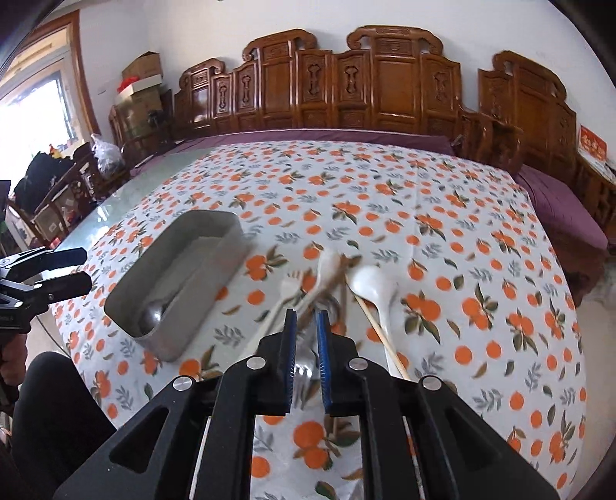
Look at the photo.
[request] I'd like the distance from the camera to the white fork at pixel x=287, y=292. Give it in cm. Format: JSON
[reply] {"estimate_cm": 27.1}
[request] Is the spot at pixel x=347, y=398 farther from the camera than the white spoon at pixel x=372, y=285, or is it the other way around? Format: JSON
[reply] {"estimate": "white spoon at pixel x=372, y=285"}
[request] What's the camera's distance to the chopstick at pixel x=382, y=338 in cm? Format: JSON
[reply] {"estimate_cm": 21.2}
